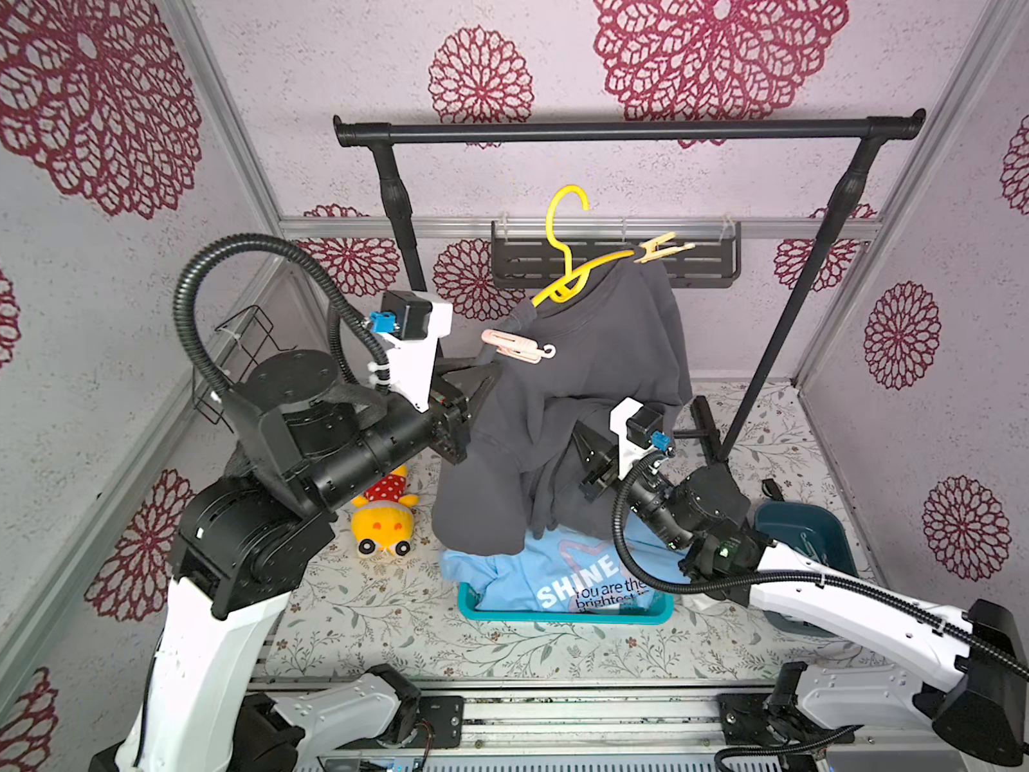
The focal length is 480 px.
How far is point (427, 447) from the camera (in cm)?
43.3
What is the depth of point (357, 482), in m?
0.38
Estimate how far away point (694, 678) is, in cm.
80.1
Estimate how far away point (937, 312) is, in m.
0.85
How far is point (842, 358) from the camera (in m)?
1.13
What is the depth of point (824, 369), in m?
1.21
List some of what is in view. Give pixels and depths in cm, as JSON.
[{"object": "teal laundry basket", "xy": [660, 617], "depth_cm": 76.3}]
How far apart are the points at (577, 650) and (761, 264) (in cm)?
87.4
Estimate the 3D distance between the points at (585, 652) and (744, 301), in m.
0.83
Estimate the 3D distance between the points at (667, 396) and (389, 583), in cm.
62.3
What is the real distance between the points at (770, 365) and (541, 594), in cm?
54.7
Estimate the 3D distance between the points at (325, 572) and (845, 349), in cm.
122.3
